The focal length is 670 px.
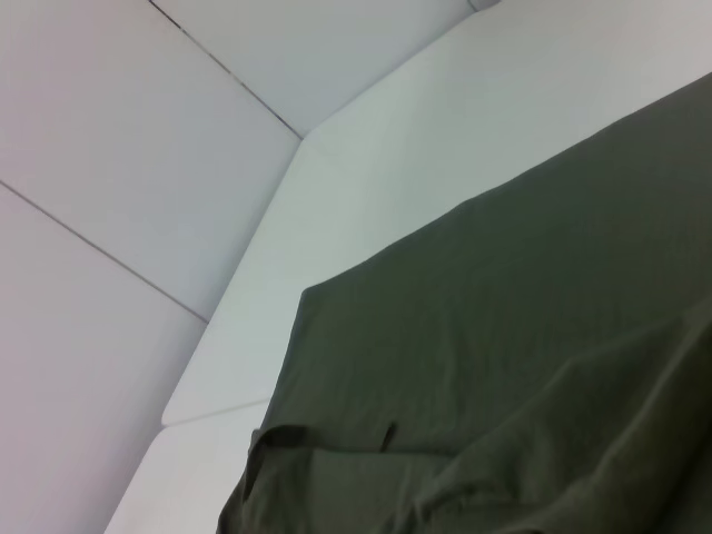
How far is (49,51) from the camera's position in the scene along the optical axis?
90.9cm

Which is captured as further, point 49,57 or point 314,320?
point 49,57

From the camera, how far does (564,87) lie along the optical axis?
632 millimetres

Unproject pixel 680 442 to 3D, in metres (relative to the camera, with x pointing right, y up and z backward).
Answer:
(0.153, -0.083, -0.328)

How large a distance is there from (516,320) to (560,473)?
0.422ft

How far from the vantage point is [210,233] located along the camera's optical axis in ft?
3.344

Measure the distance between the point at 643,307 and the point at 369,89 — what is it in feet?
2.512

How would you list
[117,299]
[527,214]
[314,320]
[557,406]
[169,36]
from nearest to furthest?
[557,406]
[527,214]
[314,320]
[117,299]
[169,36]

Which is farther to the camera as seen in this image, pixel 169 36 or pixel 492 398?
pixel 169 36

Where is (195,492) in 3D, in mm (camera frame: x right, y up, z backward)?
(-166, -222, -674)

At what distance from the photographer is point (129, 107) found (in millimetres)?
972

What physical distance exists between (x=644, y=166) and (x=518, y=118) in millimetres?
203

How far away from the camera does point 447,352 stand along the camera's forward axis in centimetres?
51.1

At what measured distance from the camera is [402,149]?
0.835 metres

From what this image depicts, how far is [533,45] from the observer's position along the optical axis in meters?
0.742

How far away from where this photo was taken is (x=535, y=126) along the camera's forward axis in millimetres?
628

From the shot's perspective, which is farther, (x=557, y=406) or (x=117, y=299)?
(x=117, y=299)

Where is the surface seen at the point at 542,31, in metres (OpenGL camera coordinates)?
(0.197, 0.261, -0.746)

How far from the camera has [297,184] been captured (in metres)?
1.059

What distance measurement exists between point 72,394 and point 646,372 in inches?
26.97

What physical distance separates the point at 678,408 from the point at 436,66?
0.686 metres

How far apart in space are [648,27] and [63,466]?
769 millimetres

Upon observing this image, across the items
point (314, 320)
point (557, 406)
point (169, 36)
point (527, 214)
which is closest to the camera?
point (557, 406)
